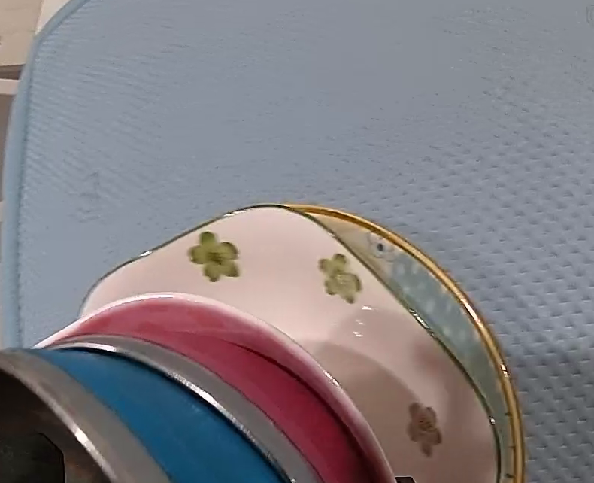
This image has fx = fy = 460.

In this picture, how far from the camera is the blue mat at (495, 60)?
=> About 7.3 inches.
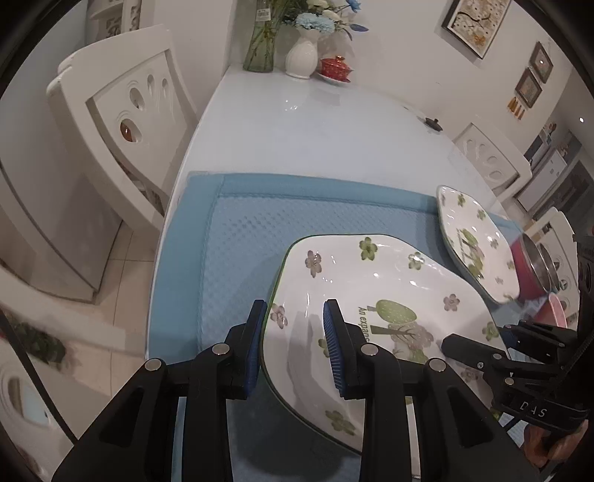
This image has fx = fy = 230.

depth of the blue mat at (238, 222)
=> About 7.8 inches.
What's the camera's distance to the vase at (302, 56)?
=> About 19.8 inches.
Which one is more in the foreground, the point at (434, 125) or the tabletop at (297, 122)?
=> The tabletop at (297, 122).
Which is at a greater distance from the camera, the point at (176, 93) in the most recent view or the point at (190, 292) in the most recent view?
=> The point at (176, 93) in the most recent view.
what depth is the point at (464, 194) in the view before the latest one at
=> About 7.0 inches.
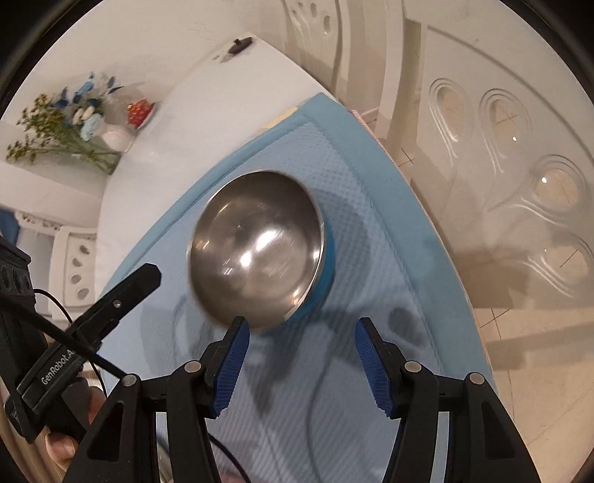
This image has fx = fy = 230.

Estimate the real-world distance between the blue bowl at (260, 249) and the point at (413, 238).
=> About 5.0 inches.
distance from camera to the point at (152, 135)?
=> About 18.4 inches.
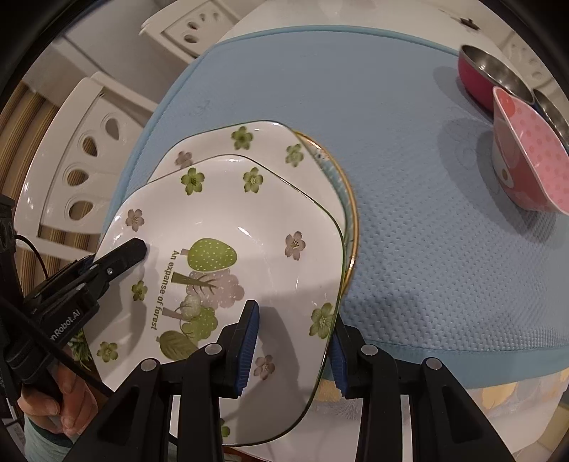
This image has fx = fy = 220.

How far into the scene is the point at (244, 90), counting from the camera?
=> About 8.5 inches.
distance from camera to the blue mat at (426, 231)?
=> About 5.8 inches.
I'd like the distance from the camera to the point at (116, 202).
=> About 9.2 inches.
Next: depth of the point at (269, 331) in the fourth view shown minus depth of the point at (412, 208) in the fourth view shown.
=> About -1.5 inches.
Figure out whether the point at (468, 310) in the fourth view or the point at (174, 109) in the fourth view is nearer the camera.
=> The point at (468, 310) in the fourth view.
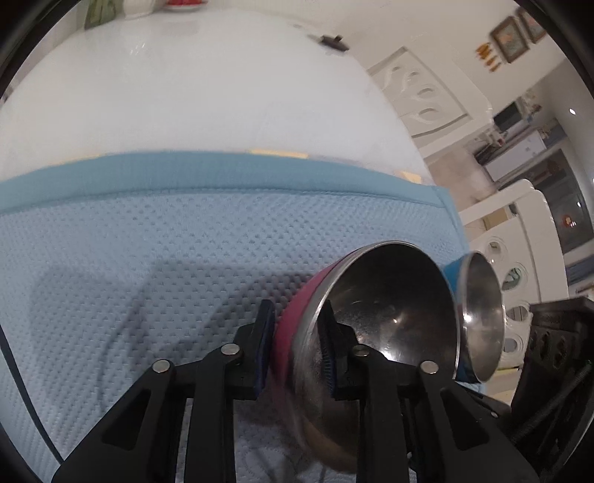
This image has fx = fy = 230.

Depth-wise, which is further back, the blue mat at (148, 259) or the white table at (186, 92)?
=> The white table.
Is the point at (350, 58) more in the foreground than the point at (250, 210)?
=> No.
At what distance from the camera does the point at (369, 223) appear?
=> About 7.8 inches.
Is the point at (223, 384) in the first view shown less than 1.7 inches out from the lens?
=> No.
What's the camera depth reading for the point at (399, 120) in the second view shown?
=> About 21.9 inches.
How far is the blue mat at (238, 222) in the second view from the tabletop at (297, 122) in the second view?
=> About 11.4 inches.
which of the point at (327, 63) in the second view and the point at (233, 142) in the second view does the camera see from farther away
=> The point at (327, 63) in the second view.
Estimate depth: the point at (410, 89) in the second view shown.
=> About 25.9 inches.
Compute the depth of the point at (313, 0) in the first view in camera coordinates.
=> About 9.2 inches.
